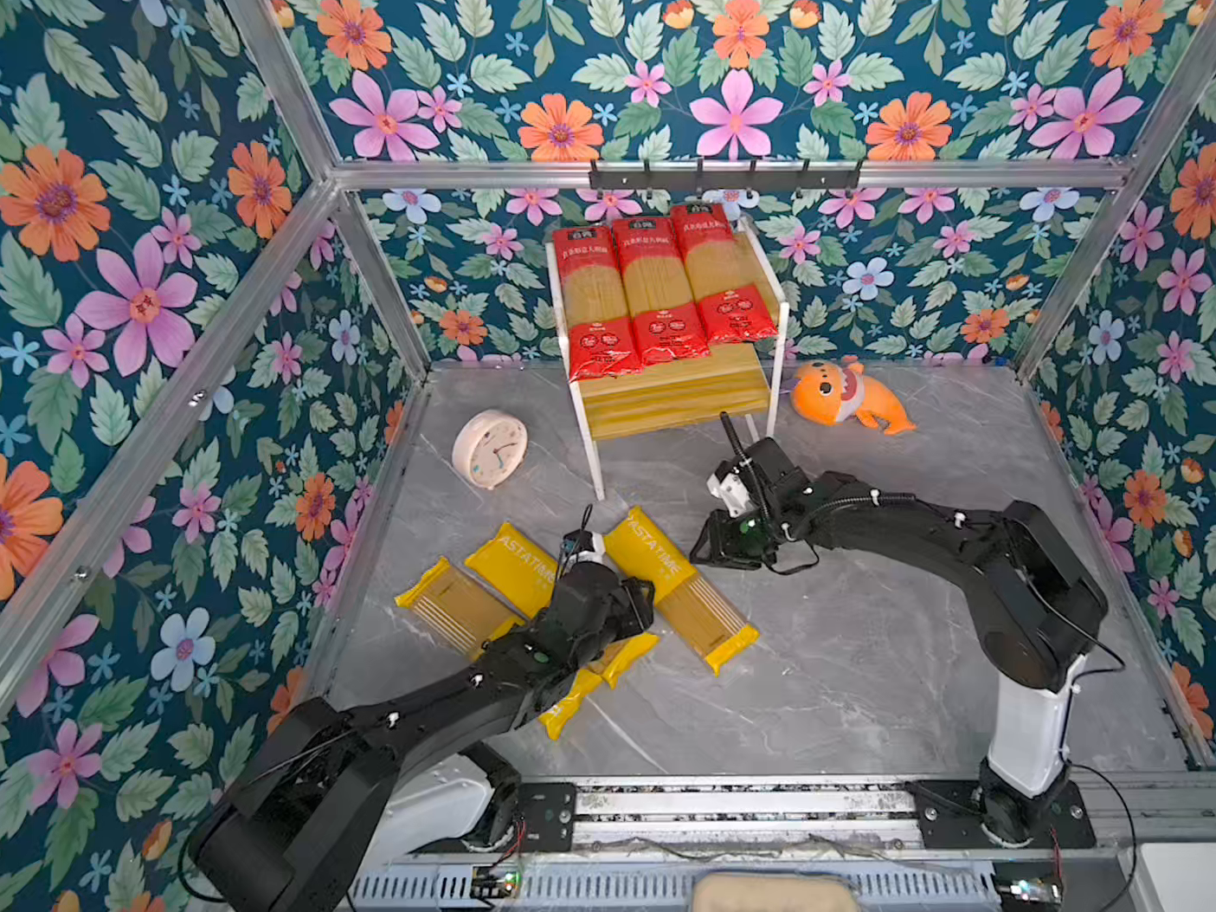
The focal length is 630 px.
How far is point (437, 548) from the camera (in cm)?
99.7
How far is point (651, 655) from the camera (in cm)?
88.8
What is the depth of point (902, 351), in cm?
125.2
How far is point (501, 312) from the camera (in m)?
1.173
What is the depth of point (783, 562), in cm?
96.9
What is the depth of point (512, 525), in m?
1.009
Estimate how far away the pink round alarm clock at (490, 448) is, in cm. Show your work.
Real size ≈ 12.7 cm
Edge pixels: (469, 482), (512, 413)
Apparent size = sqrt((512 - 469)^2 + (482 - 413)^2) = 81 px
Distance = focal length * real size / apparent size = 630 * 12.7 / 81 = 98.8 cm
